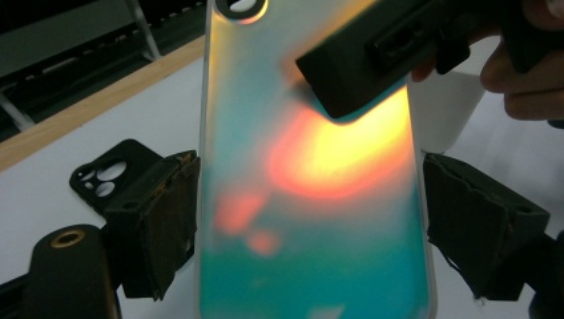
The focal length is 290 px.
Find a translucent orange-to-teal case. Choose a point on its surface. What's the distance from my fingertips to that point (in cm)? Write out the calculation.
Where the fingertips would meet: pixel (308, 176), depth ≈ 11.2 cm
Translucent orange-to-teal case: pixel (311, 249), depth ≈ 8.3 cm
Ahead = object depth − fingertip depth = 8.3 − 11.2 = -2.9 cm
Right of the fingertips ≈ -0.2 cm
Down from the fingertips ≈ 1.9 cm
Distance = √(ahead² + right² + down²) = √((-2.9)² + (-0.2)² + 1.9²) = 3.5 cm
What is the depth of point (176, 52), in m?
0.51
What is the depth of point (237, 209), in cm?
8.5
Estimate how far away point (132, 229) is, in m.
0.06
